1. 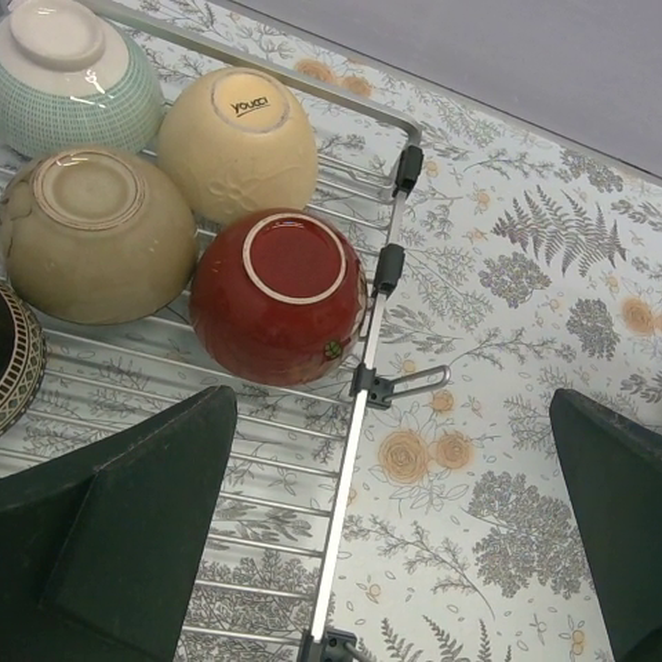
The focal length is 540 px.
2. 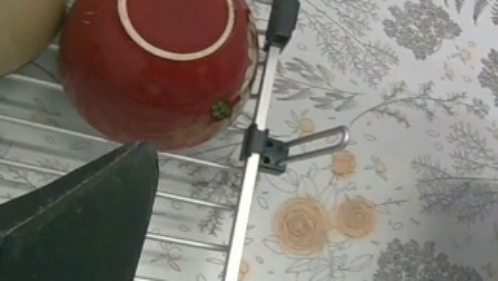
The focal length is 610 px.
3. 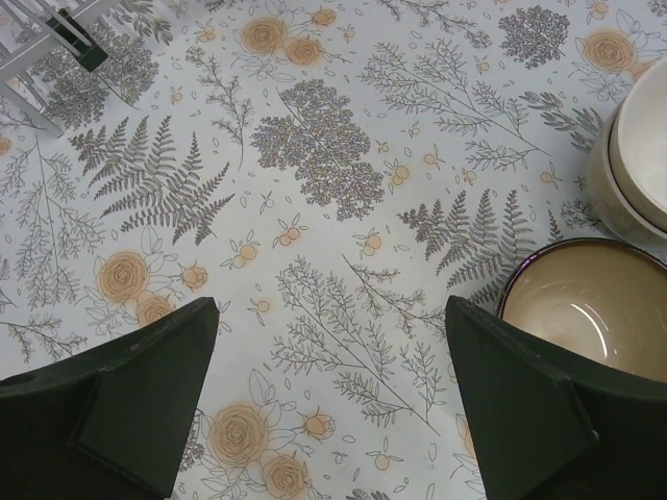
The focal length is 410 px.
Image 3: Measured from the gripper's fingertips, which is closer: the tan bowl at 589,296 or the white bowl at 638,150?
tan bowl

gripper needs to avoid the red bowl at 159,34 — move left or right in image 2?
right

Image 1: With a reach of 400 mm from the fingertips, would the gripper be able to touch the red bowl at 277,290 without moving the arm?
Yep.

